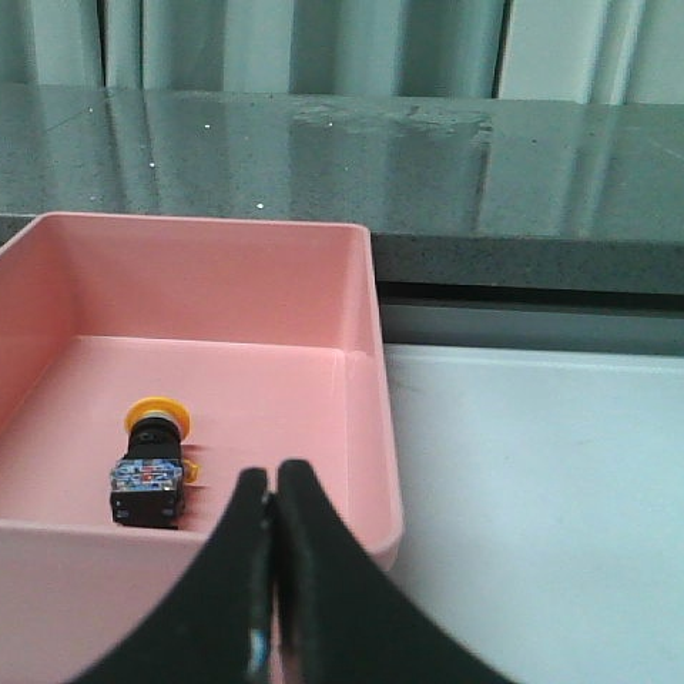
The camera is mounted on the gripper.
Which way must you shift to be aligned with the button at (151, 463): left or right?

left

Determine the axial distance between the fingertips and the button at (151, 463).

22.3 cm

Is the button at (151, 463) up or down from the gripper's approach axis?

down

